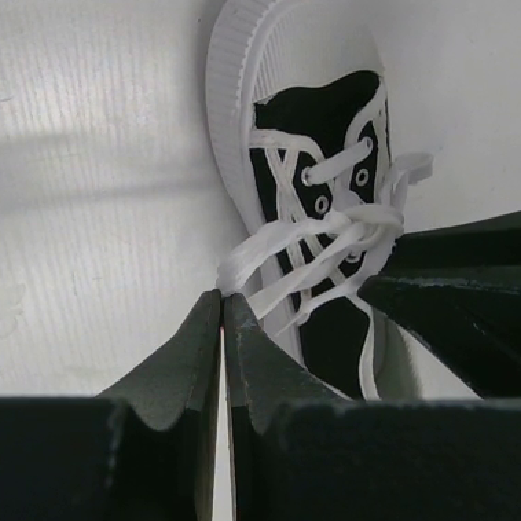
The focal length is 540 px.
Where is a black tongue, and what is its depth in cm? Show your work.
Position in the image: (320, 113)
Edge pixels: (314, 88), (331, 156)
Size in the image = √((331 - 314)² + (156 - 88)²) = 70 px
Real size ≈ 3.2 cm
Distance from the camera = focal length · real size / size in the image = 540 · 3.2 / 70 = 24.7 cm
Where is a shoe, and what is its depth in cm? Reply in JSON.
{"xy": [296, 88], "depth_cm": 23.7}
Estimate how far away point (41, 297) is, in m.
0.247
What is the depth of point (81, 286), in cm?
25.6
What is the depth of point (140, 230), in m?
0.263
